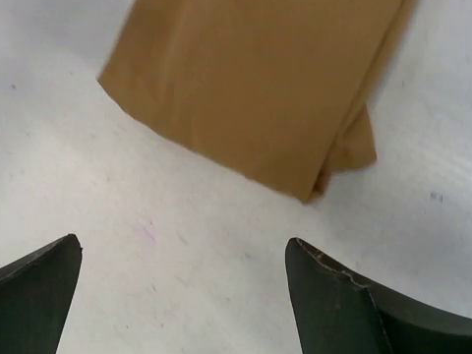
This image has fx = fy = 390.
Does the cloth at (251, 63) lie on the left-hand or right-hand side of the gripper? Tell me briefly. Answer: My answer: right.
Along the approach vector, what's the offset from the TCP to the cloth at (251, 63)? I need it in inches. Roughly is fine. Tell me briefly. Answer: Something like 6 inches.
